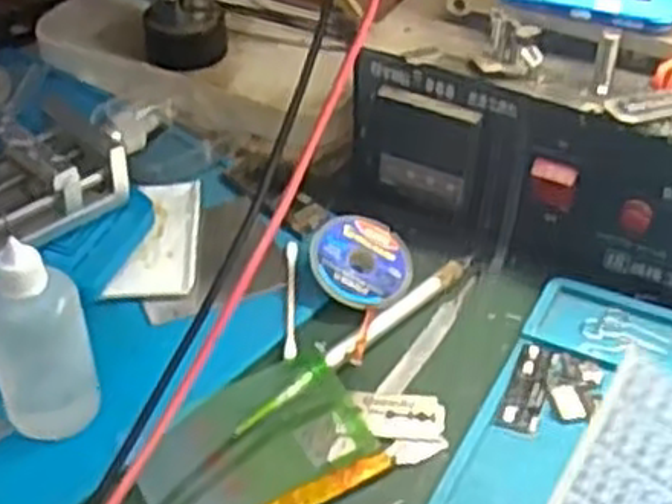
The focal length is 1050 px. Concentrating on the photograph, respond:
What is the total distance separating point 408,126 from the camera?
45.7 centimetres

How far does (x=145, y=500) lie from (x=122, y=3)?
13.57 inches

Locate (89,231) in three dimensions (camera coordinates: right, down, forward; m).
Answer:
(-0.107, -0.009, 0.455)

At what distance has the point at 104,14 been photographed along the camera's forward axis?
614 millimetres

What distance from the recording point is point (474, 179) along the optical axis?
0.45 meters

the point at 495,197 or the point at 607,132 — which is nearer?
the point at 607,132

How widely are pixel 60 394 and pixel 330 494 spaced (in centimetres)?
10.8

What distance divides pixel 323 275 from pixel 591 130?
0.414 feet

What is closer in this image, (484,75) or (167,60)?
(484,75)

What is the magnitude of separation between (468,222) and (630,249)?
0.234 ft

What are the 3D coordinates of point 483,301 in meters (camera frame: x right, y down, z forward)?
(0.064, 0.022, 0.453)

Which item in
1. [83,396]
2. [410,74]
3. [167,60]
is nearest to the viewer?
[83,396]

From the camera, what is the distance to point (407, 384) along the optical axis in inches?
16.49

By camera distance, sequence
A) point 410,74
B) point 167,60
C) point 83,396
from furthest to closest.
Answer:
point 167,60 > point 410,74 > point 83,396

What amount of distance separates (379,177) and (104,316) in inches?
5.41

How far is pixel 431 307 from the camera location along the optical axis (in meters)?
0.45

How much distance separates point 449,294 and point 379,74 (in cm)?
10.0

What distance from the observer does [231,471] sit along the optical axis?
1.264 ft

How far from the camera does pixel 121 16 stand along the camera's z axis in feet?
2.02

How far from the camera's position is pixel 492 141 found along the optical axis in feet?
1.45

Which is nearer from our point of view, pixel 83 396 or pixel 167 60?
pixel 83 396

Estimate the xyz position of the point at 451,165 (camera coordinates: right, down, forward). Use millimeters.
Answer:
(50, -38, 454)

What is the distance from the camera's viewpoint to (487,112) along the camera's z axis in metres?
0.43
